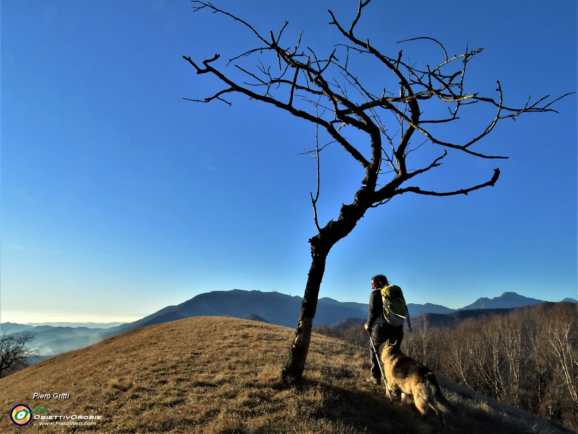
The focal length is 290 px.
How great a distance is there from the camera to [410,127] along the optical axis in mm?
7113

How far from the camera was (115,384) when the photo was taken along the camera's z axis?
29.2 ft

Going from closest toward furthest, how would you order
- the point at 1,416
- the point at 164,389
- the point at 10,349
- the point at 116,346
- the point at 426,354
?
the point at 164,389, the point at 1,416, the point at 116,346, the point at 10,349, the point at 426,354

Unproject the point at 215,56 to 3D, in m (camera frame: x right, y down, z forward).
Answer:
(-0.99, -2.17, 3.99)

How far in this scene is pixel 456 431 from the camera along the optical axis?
17.6 ft

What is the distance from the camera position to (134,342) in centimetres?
1895

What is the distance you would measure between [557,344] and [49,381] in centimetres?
6358

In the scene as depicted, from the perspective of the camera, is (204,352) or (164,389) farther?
(204,352)

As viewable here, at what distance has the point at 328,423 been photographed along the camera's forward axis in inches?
198

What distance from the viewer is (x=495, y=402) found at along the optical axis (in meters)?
9.77

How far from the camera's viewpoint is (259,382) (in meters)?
7.19

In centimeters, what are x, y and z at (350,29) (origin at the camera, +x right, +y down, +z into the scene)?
(89, -270, 424)

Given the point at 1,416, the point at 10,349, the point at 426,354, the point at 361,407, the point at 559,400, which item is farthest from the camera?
the point at 426,354

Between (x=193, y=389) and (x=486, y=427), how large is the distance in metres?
6.63

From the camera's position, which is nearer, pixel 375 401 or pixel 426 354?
pixel 375 401

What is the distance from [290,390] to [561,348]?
48.9 metres

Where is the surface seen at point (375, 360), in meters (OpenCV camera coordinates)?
(2.23, 3.69, 7.57)

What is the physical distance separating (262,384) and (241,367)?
8.42 ft

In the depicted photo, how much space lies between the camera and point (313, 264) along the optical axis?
285 inches

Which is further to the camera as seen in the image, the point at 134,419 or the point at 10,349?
the point at 10,349

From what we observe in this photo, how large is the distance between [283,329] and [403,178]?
16852 mm

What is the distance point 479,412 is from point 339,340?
13550 mm

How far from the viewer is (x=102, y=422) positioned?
6496 mm
